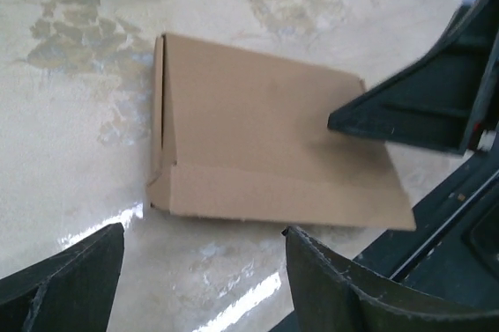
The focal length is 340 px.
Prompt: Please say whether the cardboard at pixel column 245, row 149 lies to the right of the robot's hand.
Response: yes

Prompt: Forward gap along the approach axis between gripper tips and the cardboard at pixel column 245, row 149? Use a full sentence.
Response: In the pointing direction, the distance still to close between the jaws and the cardboard at pixel column 245, row 149 is 8.8 cm.

